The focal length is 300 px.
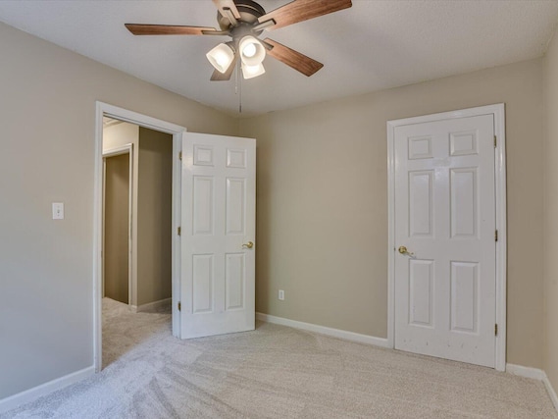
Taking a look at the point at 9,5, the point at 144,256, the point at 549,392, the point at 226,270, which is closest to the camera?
the point at 9,5

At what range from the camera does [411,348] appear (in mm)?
2681

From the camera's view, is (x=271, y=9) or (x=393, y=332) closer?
(x=271, y=9)

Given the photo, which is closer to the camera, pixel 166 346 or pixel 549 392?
pixel 549 392

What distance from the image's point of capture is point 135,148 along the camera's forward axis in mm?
3771

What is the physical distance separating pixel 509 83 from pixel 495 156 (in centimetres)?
57

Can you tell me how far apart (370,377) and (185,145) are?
8.43 ft

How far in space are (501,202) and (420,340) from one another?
133 cm

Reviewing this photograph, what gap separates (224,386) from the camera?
212cm

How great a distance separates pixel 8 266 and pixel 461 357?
338 centimetres

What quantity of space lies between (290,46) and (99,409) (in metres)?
2.68

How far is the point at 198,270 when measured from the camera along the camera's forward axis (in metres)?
2.98

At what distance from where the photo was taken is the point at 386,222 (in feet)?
9.22

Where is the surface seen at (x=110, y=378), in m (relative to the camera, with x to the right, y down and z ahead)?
(-1.25, 1.25, 2.21)

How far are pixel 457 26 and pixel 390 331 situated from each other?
2426mm

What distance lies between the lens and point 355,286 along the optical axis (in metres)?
2.97

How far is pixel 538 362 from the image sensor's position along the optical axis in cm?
225

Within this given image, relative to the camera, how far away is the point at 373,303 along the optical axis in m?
2.87

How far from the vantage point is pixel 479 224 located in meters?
2.44

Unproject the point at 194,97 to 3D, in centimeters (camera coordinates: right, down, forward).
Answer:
(-87, -115, 307)

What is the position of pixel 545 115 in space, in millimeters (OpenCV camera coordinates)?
(1926, -680, 2196)

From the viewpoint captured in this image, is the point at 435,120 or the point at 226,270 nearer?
the point at 435,120

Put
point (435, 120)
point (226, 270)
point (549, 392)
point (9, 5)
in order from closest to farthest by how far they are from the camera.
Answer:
point (9, 5) → point (549, 392) → point (435, 120) → point (226, 270)
